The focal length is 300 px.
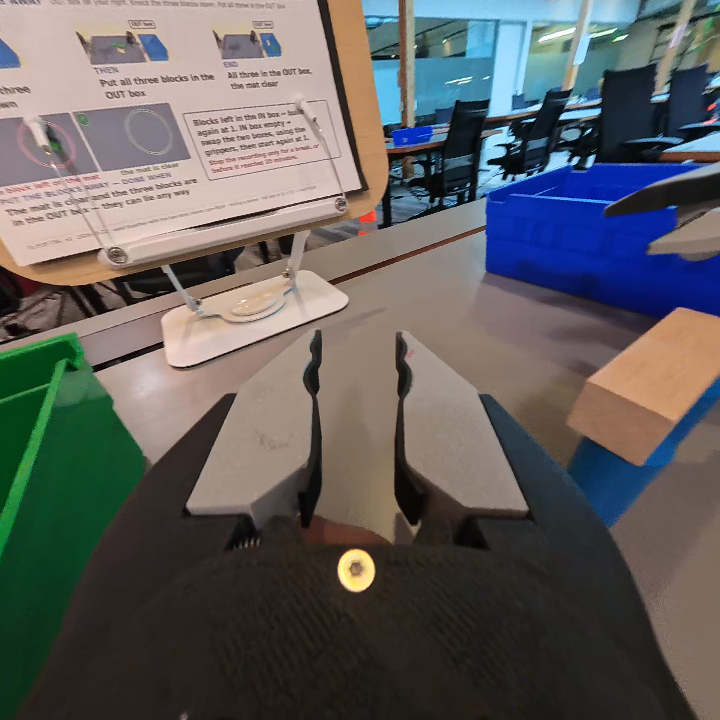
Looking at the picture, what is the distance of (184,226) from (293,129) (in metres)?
0.132

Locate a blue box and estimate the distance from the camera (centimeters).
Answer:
(576, 242), 32.2 centimeters

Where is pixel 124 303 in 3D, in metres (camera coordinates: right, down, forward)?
(-1.782, -0.427, 2.283)

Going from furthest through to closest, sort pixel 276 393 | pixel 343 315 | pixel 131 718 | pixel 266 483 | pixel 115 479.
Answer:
1. pixel 343 315
2. pixel 115 479
3. pixel 276 393
4. pixel 266 483
5. pixel 131 718

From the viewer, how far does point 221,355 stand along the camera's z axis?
335 mm

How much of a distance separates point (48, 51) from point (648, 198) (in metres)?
0.401

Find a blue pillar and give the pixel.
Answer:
[608, 480]

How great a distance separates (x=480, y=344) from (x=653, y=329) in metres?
0.158

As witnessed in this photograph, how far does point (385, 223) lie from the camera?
3.026 meters

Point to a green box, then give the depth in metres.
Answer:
(49, 429), 0.126 metres

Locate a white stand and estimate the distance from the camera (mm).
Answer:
(253, 316), 380 mm

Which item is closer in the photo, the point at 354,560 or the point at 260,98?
the point at 354,560

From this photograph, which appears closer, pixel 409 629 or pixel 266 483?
pixel 409 629

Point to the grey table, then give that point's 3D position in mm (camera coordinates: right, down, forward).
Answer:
(429, 296), at (90, -83, 392)

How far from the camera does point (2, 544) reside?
3.35 inches

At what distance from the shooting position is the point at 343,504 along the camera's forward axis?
18.9 centimetres

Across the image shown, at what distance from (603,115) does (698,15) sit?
21.603 ft

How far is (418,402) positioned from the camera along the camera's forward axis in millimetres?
91

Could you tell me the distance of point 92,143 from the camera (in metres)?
0.216

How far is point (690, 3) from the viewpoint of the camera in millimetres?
4669

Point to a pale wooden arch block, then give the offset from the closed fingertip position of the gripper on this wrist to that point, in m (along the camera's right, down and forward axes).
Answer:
(647, 384), offset (0.113, 0.024, -0.034)

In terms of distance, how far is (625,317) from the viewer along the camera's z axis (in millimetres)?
311

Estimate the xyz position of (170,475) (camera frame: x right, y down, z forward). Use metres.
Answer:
(-0.043, 0.026, 0.069)
